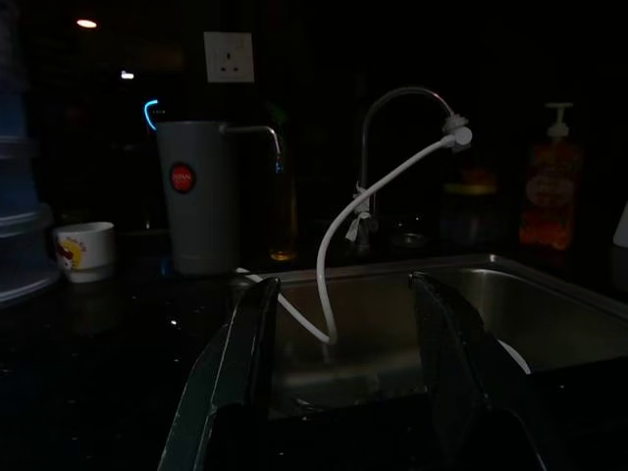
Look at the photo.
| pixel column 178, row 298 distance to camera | 21 in |
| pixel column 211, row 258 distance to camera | 25 in |
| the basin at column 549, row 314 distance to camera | 25 in |
